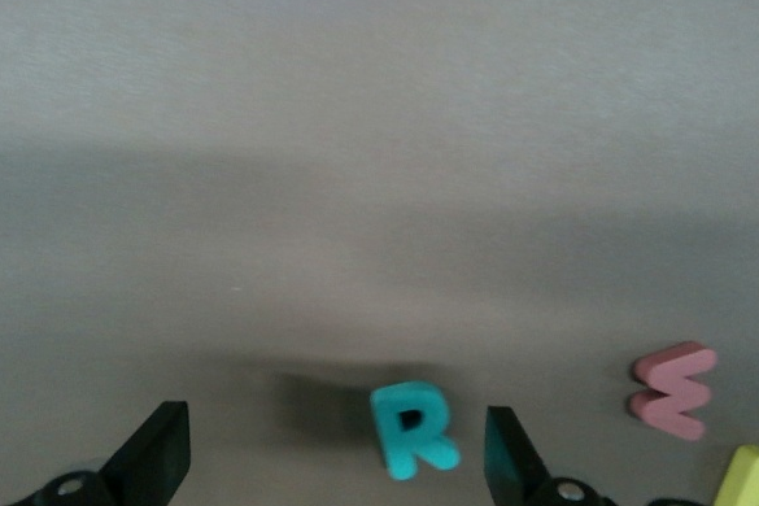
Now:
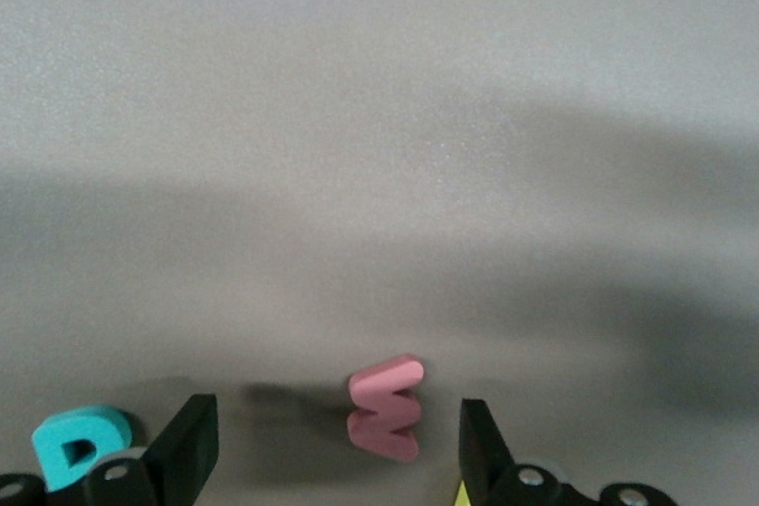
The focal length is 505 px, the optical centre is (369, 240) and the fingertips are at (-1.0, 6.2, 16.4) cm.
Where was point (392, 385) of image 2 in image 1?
[685, 371]
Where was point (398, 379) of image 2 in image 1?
[691, 365]
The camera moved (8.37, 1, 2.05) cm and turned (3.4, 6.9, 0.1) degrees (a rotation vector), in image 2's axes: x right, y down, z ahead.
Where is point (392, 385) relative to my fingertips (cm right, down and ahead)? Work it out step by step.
Match in image 1: (685, 371)
Lens distortion: small
Without the rotation = (685, 371) rotated by (-3.4, -6.9, -0.1) degrees = (611, 393)
Parallax in x = 611 − 392 = 219 px
Pixels from centre = 611 − 369 = 242 px
Depth = (focal length × move right − pixels from centre × move ahead) / parallax = (505 × 8.37 − 242 × 2.05) / 219 = (4226.85 − 496.1) / 219 = 3730.75 / 219 = 17.0 cm
Right of the camera = (x − centre x) × depth / focal length = (392 − 369) × 17.0 / 505 = 0.8 cm
Down from the camera = (y − centre y) × depth / focal length = (385 − 240) × 17.0 / 505 = 4.9 cm
Offset = (right, down, depth) − fingertips = (0.8, 4.9, 17.0) − (-1.0, 6.2, 16.4) = (1.8, -1.3, 0.6) cm
Is that point where the fingertips would close? maybe
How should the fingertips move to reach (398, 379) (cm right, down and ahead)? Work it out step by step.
Match in image 1: (691, 365)
Lens distortion: small
Without the rotation = (691, 365) rotated by (-3.4, -6.9, -0.1) degrees = (616, 387)
Parallax in x = 616 − 398 = 218 px
Pixels from centre = 616 − 369 = 247 px
Depth = (focal length × move right − pixels from centre × move ahead) / parallax = (505 × 8.37 − 247 × 2.05) / 218 = (4226.85 − 506.35) / 218 = 3720.5 / 218 = 17.1 cm
Right of the camera = (x − centre x) × depth / focal length = (398 − 369) × 17.1 / 505 = 1.0 cm
Down from the camera = (y − centre y) × depth / focal length = (379 − 240) × 17.1 / 505 = 4.7 cm
Offset = (right, down, depth) − fingertips = (1.0, 4.7, 17.1) − (-1.0, 6.2, 16.4) = (2.0, -1.5, 0.7) cm
Is that point where the fingertips would close? maybe
